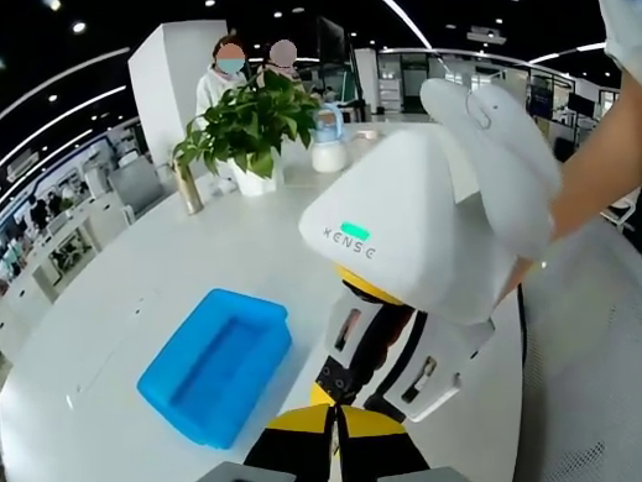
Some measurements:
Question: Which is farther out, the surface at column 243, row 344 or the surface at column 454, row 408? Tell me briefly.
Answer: That would be the surface at column 243, row 344.

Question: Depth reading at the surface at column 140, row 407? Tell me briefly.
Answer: Approximately 22.9 cm.

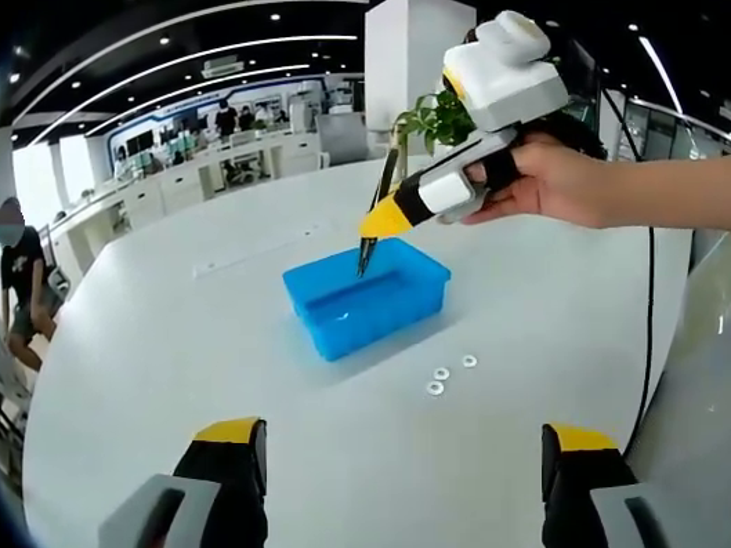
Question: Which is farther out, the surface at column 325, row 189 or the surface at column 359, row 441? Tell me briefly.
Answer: That would be the surface at column 325, row 189.

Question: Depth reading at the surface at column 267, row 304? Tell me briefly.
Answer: Approximately 39.2 cm.

